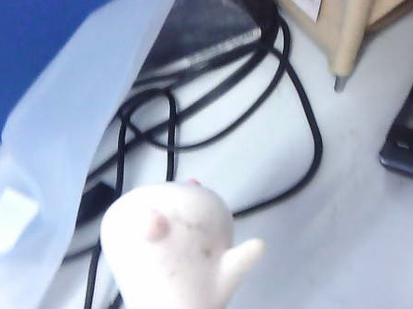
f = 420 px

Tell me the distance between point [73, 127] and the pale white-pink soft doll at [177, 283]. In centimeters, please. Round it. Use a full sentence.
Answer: The estimated distance from the pale white-pink soft doll at [177, 283] to point [73, 127] is 17 cm.
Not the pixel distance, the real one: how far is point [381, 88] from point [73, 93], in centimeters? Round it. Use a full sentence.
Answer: As the crow flies, point [381, 88] to point [73, 93] is 17 cm.
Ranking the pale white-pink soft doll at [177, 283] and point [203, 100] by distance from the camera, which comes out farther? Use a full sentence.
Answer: Between the pale white-pink soft doll at [177, 283] and point [203, 100], the more distant from the lens is point [203, 100].
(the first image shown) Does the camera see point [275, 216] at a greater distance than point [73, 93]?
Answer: Nope
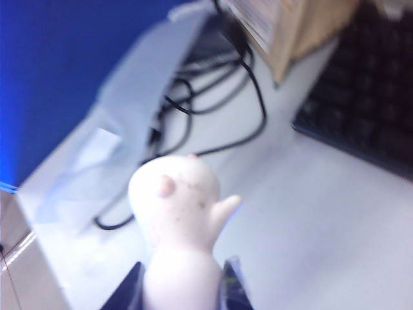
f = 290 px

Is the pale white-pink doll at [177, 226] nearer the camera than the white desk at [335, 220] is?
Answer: Yep
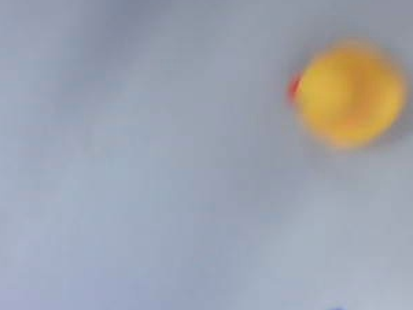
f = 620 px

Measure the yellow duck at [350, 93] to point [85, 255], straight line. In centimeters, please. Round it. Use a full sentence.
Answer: From the yellow duck at [350, 93] to point [85, 255] it is 16 cm.
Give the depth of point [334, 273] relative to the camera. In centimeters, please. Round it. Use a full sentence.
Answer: In this image, the depth of point [334, 273] is roughly 31 cm.
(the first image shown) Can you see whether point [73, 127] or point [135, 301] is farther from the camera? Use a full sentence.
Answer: Between point [135, 301] and point [73, 127], the one that lies farther from the camera is point [73, 127].
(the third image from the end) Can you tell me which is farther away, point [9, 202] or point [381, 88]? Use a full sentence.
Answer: Checking point [9, 202] against point [381, 88], the farther from the camera turns out to be point [9, 202].
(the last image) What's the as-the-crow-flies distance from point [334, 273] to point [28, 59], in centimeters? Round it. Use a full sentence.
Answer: Measured in 3D, the distance from point [334, 273] to point [28, 59] is 19 cm.
